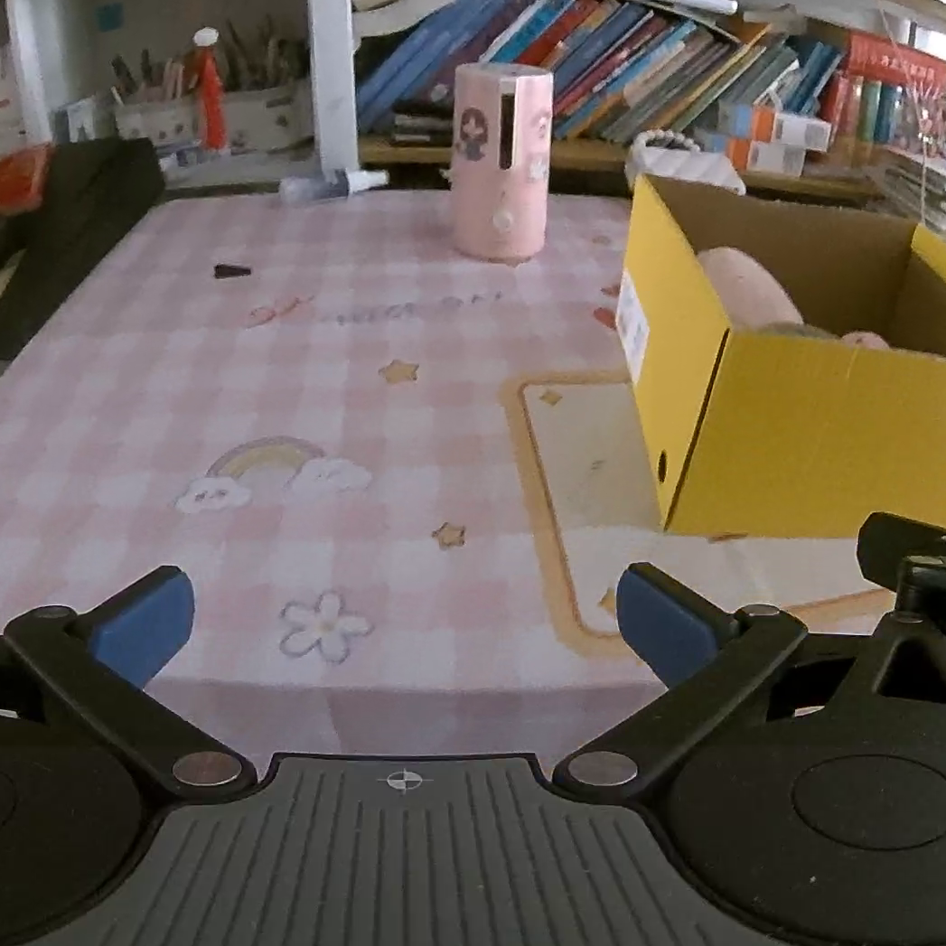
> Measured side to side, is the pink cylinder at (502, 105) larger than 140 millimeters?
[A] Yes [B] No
B
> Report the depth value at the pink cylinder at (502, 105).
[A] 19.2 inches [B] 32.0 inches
A
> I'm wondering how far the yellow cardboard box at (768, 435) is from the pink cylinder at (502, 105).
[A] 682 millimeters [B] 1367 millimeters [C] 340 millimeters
C
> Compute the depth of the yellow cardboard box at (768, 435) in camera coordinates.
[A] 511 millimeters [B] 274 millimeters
B
